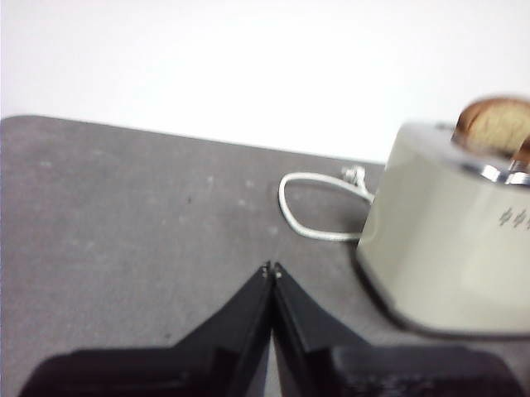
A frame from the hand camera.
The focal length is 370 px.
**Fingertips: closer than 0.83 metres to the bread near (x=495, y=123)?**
Yes.

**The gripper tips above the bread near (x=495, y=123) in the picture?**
No.

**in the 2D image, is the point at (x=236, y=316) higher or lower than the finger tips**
Lower.

